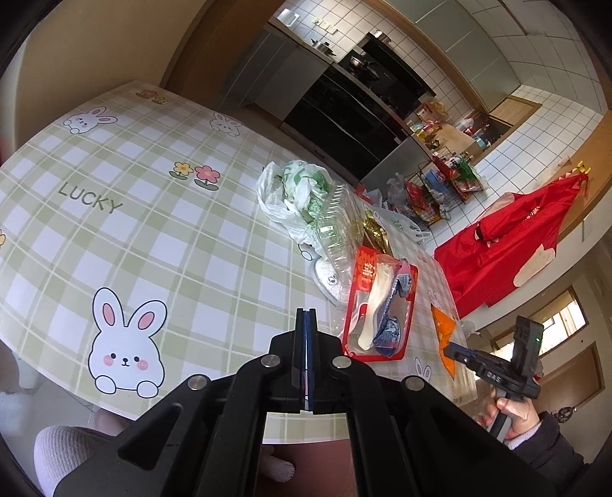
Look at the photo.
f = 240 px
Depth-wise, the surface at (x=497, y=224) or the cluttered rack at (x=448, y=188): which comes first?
Going with the surface at (x=497, y=224).

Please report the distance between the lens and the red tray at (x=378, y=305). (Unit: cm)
Its depth is about 26.6cm.

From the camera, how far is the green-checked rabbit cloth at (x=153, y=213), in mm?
The depth is 233mm.

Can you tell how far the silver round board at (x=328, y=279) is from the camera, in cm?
33.3cm from the camera.

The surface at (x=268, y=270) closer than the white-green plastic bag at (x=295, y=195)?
Yes.

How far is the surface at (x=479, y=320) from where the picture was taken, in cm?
About 108.4cm.

